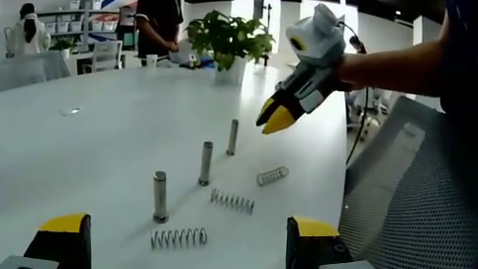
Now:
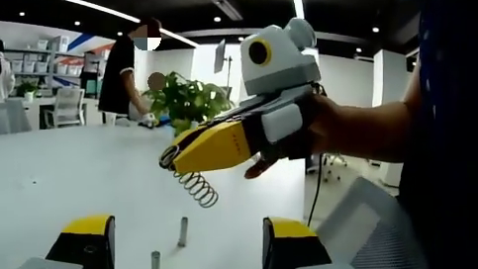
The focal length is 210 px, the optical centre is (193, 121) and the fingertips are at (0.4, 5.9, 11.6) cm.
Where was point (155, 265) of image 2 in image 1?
[206, 161]
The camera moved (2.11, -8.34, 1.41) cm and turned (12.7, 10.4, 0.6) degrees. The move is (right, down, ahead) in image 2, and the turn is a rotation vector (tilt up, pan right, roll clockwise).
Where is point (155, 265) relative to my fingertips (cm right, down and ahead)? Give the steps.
Same point in image 1: (206, 161)
Lens distortion: too large to triangulate
Depth ≈ 21.7 cm
Right of the camera ≈ -4.8 cm
Down from the camera ≈ 18.2 cm
From the fingertips = (right, down, depth) − fingertips = (-4.8, 18.2, 21.7) − (0.4, 5.9, 11.6) = (-5.2, 12.3, 10.1) cm
Between the fingers? no
